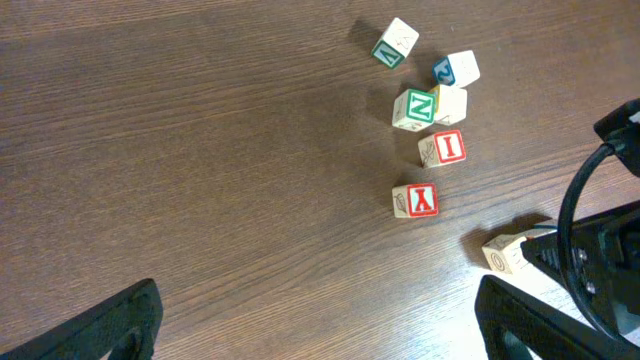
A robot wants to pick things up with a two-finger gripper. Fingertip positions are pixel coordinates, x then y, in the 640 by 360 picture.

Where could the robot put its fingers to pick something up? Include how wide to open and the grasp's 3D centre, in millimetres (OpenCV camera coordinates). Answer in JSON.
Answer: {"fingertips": [[369, 34], [410, 63]], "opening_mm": 53, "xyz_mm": [72, -139, 341]}

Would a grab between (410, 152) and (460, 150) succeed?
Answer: Yes

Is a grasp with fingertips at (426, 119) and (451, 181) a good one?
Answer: No

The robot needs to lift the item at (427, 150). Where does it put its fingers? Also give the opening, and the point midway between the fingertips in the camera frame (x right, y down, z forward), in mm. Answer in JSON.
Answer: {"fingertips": [[434, 130], [443, 171]], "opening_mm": 44, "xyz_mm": [123, -31, 339]}

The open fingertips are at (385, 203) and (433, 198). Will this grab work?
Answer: Yes

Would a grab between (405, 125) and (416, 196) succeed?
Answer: No

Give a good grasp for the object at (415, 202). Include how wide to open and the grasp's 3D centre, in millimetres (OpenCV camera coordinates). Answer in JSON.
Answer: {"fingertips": [[403, 165], [416, 237]], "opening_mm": 73, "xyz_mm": [88, 21, 324]}

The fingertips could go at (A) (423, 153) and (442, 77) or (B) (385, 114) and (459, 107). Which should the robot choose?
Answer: B

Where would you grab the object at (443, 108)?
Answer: [[418, 89], [430, 130]]

